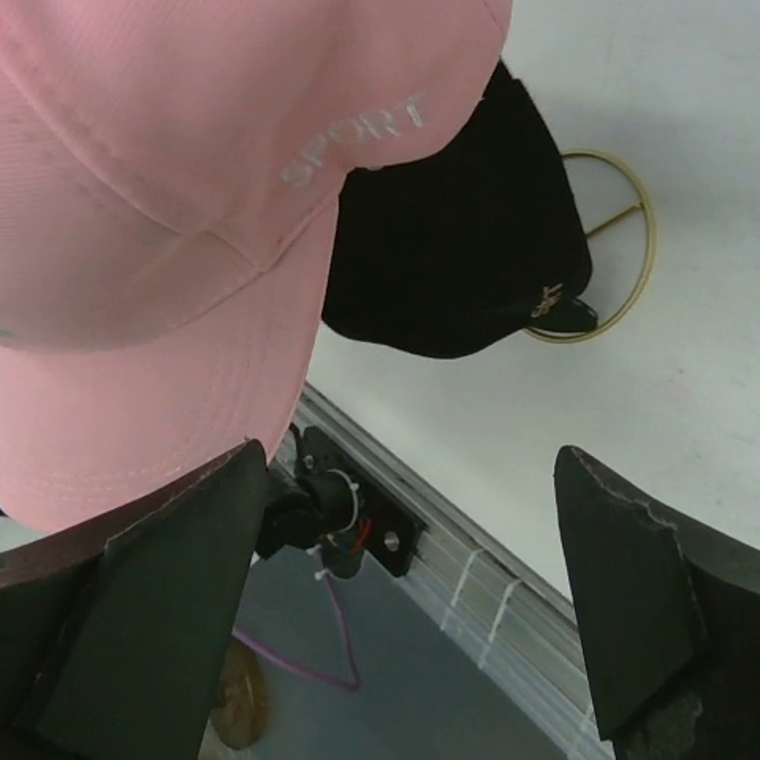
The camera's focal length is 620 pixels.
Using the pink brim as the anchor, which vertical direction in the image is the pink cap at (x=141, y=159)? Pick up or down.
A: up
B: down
A
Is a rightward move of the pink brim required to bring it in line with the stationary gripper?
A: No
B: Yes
B
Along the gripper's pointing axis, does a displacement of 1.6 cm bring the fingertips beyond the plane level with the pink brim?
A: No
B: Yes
A
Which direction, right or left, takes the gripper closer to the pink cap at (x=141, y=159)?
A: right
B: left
B
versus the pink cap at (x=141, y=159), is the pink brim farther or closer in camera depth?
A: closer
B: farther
B
